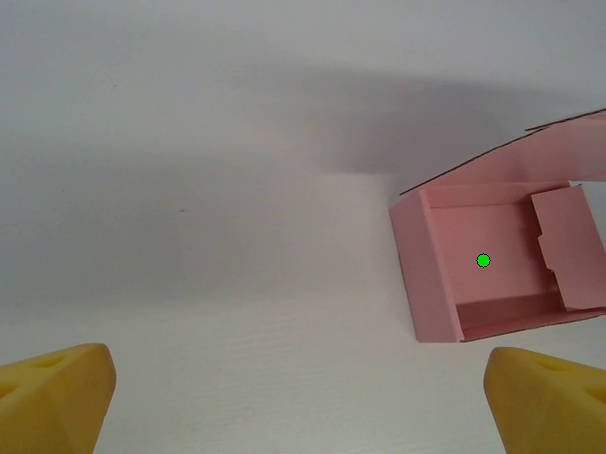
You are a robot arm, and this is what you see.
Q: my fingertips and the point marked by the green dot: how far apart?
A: approx. 25.2 cm
